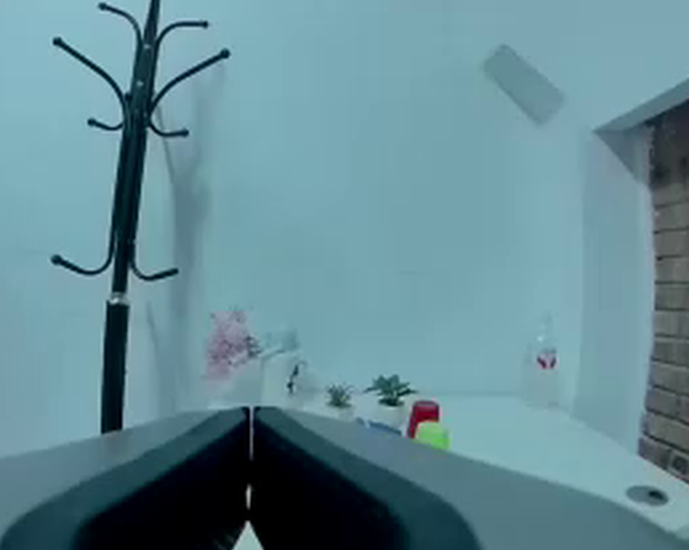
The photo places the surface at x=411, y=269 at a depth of 1.01 m.
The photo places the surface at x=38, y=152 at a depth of 0.91 m.
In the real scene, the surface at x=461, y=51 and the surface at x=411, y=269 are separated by 0.61 m, point to point.
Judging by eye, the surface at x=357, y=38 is 0.98 m from the camera.
